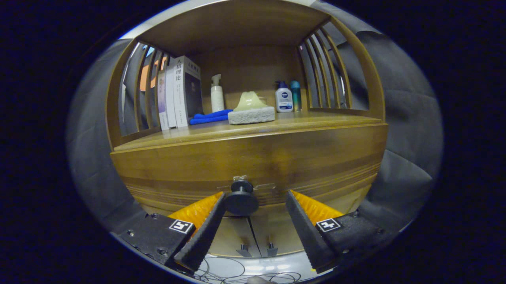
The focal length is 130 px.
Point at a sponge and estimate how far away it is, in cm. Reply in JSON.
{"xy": [253, 115], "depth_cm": 17.2}
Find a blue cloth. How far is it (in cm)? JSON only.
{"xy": [220, 115], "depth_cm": 32.9}
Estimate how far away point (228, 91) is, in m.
0.437
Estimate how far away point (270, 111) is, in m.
0.177
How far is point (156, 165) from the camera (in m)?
0.133
